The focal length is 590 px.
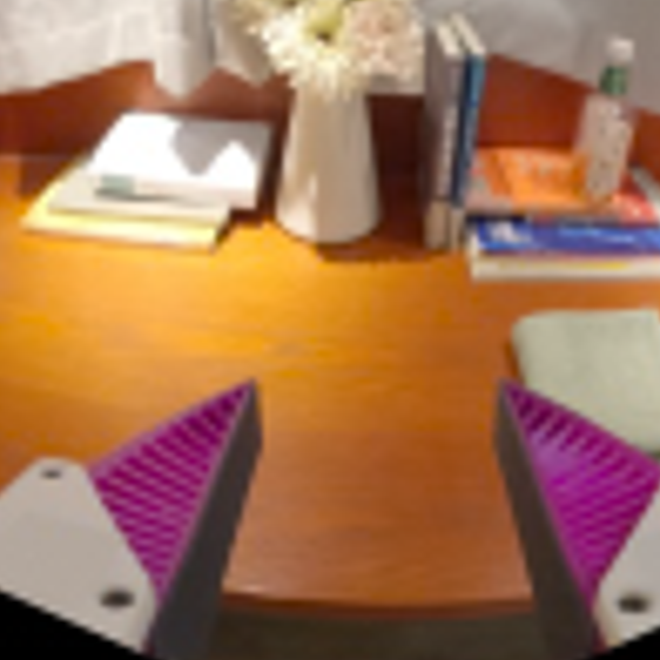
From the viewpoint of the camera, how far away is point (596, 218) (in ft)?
2.209

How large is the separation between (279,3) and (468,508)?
0.479 metres

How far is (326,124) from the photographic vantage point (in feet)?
2.034

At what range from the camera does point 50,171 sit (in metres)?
0.825

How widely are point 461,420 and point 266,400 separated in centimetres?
17.2

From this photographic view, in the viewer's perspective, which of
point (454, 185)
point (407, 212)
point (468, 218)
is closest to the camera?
point (454, 185)

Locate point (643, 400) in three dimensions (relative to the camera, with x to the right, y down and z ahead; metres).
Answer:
(0.282, 0.082, 0.490)

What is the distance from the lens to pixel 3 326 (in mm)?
581

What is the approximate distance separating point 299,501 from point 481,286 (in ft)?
1.062

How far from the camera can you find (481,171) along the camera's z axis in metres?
0.724

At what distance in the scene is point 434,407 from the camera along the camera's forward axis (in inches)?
20.51

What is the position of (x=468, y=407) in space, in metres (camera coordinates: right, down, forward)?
(0.121, 0.074, 0.521)

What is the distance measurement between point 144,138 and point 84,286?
23.5 cm

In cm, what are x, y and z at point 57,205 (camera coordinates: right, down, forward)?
(-36.6, -14.5, 71.6)

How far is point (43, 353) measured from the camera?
0.560 metres

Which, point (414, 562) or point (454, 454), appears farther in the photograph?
point (454, 454)

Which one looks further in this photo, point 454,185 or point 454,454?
point 454,185

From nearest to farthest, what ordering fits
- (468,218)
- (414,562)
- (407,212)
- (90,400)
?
(414,562)
(90,400)
(468,218)
(407,212)

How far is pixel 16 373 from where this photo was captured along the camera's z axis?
53.5cm

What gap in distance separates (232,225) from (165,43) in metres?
0.243

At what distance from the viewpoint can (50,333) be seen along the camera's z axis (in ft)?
1.901

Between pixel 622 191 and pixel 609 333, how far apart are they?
0.271m

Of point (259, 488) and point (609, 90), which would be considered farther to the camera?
point (609, 90)
